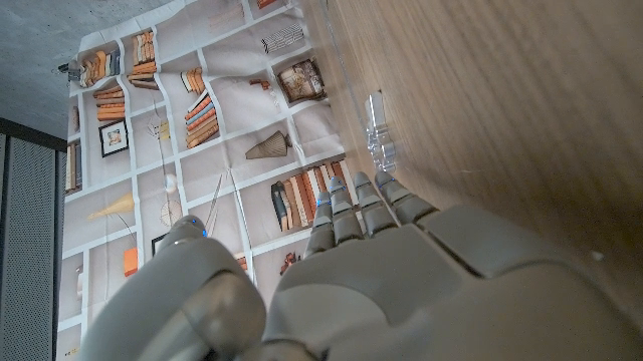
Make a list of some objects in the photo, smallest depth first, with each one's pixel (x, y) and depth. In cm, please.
1. clear plastic object: [380, 144]; 23.8 cm
2. bookshelf print fabric backdrop: [211, 125]; 67.9 cm

